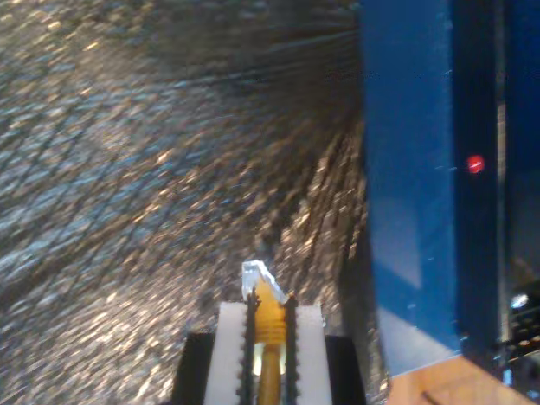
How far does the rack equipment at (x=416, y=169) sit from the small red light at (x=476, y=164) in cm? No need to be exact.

4 cm.

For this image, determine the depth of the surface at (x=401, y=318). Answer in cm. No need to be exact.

37 cm.

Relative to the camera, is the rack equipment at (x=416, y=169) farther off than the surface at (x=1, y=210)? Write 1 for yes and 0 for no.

1

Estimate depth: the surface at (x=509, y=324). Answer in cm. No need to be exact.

36 cm.

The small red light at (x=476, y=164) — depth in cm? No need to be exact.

34 cm.

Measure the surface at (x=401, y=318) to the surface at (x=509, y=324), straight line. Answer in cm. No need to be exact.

7 cm.

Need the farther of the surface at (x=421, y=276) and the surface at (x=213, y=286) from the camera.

The surface at (x=421, y=276).

